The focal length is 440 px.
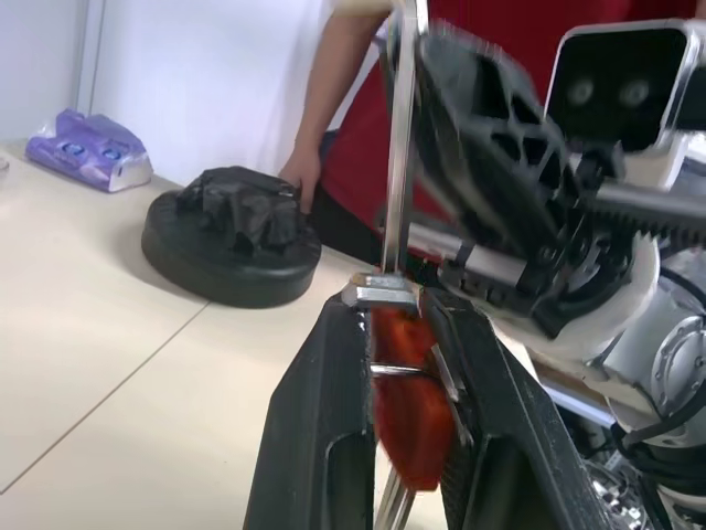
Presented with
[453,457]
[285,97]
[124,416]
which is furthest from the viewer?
[285,97]

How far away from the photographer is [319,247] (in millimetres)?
529

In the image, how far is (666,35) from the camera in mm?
128

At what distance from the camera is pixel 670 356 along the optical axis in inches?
7.01

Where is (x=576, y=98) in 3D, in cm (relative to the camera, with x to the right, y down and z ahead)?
(7.5, -5.7, 14.5)

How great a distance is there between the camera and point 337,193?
2.293 feet

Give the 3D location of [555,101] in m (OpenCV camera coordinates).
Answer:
(0.073, -0.061, 0.156)

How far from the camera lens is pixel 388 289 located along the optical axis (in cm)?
9.3

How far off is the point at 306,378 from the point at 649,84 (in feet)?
0.45

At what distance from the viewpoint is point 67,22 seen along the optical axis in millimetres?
775

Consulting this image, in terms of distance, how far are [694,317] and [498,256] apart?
0.12 m

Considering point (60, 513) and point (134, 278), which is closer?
point (60, 513)

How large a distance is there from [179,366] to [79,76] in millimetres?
776

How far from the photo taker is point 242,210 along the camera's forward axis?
0.46 meters

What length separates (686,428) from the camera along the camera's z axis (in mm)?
191

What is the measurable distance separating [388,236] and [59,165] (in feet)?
1.96

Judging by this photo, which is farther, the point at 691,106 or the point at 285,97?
the point at 285,97

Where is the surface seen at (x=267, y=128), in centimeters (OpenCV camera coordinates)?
(-18.9, -31.2, 96.8)

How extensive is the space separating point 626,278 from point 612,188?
0.096 ft

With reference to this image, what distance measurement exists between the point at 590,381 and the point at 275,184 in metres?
0.47

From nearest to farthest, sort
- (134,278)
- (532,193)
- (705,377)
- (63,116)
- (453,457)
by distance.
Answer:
(453,457)
(532,193)
(705,377)
(134,278)
(63,116)

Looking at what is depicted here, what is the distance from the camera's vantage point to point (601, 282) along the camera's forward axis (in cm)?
12.5

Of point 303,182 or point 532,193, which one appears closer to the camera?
point 532,193
